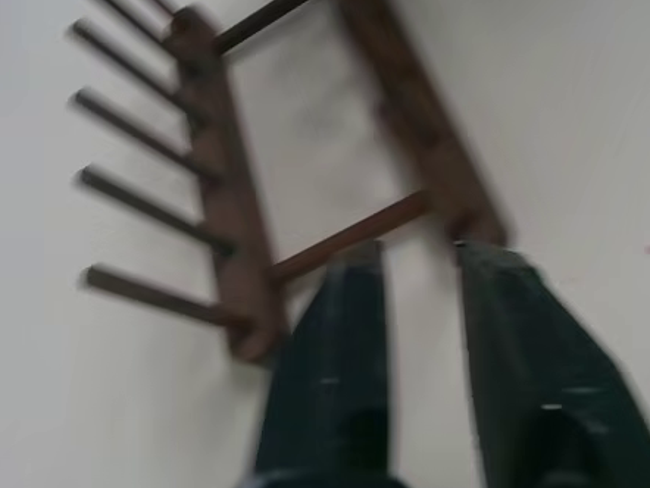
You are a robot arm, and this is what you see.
Which of pixel (493, 277) and pixel (271, 197) is the camera farther from?

Pixel (271, 197)

From the camera, how far is pixel (302, 288) (cm)?

24.3 centimetres

Compute the depth of pixel (547, 300) in camera coordinates. I need it in cm.

8.1 centimetres

Under 50 centimetres from the camera, pixel (349, 196)?

Yep

Give the depth of pixel (224, 432) relative to the camera. I need it in cm.

24.0 centimetres

